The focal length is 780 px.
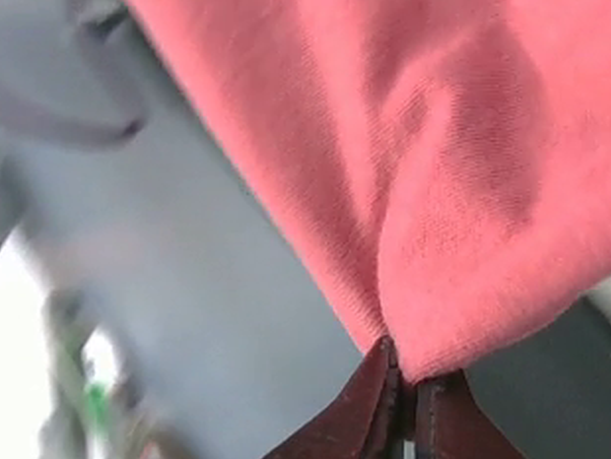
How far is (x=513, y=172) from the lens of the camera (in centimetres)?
13.8

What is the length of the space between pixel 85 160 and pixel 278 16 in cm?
51.5

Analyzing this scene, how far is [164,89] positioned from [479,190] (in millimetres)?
378

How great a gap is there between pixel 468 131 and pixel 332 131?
1.15 inches

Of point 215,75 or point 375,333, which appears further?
point 215,75

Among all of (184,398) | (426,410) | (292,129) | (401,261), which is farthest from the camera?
(184,398)

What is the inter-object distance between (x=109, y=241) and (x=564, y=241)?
0.593 m

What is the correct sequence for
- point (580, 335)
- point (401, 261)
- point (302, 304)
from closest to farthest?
1. point (401, 261)
2. point (580, 335)
3. point (302, 304)

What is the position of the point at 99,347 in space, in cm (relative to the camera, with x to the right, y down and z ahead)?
(-19.9, 11.7, 80.4)

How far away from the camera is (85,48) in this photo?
0.575 m

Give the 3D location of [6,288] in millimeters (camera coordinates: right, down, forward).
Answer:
(-362, 74, 1028)

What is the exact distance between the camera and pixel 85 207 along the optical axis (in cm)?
70.1

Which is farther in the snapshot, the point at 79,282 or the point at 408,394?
the point at 79,282

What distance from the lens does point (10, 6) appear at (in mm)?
669

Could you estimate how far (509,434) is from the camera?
0.324m

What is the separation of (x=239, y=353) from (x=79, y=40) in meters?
0.246

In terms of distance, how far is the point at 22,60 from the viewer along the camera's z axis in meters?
0.691

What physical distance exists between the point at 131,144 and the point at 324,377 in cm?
22.7

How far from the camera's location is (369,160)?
15.0 centimetres

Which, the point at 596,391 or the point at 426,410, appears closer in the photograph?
the point at 426,410

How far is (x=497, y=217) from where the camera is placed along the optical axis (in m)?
0.134

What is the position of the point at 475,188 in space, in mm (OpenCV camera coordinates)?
(31, -8, 137)

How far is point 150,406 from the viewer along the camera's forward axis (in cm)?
76.6
